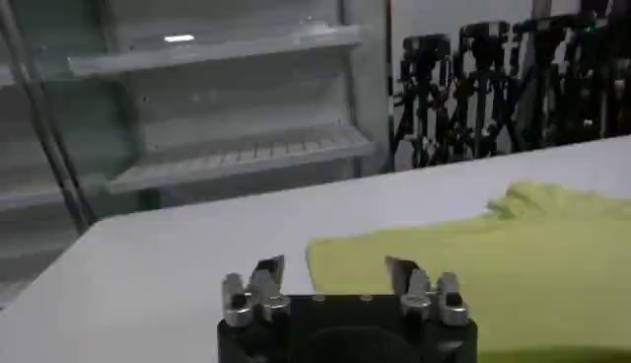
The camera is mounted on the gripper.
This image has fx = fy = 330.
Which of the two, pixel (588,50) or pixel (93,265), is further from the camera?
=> pixel (588,50)
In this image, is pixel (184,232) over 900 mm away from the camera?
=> no
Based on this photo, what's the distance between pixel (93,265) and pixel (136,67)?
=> 695 mm
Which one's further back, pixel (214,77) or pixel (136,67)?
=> pixel (214,77)
